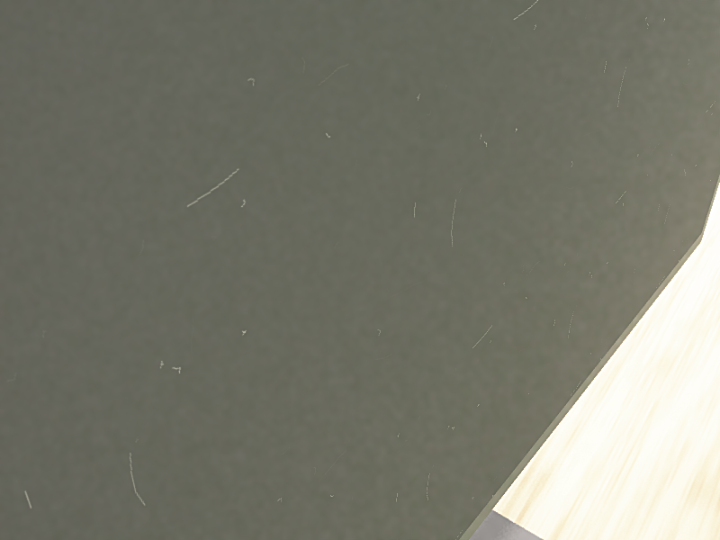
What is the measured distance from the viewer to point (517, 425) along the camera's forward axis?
315 mm

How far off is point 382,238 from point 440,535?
150mm

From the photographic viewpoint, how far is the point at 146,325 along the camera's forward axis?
0.127m

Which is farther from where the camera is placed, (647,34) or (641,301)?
(641,301)

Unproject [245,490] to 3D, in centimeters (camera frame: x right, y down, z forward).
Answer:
(-2.3, 4.4, 17.0)

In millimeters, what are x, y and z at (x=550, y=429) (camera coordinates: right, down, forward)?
(81, 68, 361)

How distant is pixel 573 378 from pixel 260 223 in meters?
0.248

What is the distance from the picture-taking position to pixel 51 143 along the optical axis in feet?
0.331

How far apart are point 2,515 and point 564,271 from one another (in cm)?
21.1

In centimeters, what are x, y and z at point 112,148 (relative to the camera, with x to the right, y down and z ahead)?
(-3.2, -1.6, 10.9)

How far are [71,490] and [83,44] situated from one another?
6.7cm

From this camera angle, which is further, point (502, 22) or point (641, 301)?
point (641, 301)

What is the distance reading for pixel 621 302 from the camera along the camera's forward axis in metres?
0.376

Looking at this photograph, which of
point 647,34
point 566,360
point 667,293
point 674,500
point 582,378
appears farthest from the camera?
point 667,293

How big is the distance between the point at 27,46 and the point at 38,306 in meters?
0.033

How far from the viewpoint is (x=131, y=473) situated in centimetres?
13.8

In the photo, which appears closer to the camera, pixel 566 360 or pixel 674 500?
pixel 566 360

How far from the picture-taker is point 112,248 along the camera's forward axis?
0.379ft

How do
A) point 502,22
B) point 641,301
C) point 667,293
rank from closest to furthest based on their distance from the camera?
point 502,22 < point 641,301 < point 667,293

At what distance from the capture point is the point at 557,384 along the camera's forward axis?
0.340 meters

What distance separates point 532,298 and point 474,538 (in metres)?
0.197

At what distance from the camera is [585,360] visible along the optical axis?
0.362 metres

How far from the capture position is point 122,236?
116 millimetres
